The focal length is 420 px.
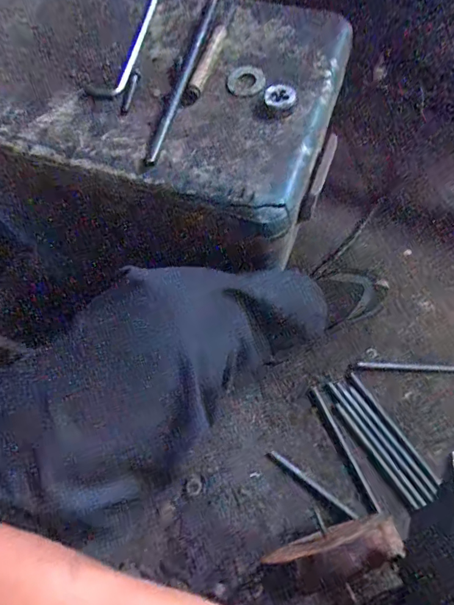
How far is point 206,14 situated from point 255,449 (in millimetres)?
616

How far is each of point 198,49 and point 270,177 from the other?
0.183 metres

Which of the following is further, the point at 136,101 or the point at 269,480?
the point at 269,480

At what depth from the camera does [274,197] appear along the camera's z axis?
0.412m

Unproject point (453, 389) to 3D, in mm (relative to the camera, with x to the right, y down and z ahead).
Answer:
(393, 151, 725)

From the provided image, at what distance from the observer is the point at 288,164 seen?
425 millimetres

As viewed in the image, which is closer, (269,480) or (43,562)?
(43,562)

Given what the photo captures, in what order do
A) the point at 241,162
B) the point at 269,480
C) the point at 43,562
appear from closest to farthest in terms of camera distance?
the point at 43,562 → the point at 241,162 → the point at 269,480

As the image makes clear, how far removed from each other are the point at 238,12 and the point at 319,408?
22.54 inches

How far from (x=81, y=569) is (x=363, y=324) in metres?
0.573

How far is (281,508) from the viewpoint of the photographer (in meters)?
0.665

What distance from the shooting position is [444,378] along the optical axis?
0.732m

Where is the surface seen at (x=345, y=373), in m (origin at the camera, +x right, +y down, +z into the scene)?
(0.201, 0.121, 0.710)

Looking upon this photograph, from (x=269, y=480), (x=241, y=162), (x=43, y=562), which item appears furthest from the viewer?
(x=269, y=480)

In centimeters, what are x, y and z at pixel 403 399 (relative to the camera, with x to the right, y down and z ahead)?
(30.1, 16.6, 71.7)

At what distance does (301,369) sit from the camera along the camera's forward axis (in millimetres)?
685

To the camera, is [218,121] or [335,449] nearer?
[218,121]

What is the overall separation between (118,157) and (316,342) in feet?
1.381

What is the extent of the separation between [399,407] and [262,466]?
255mm

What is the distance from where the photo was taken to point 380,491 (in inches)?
26.21

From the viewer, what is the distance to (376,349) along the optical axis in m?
0.725

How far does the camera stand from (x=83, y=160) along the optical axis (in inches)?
17.32

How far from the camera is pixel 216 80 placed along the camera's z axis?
472 mm
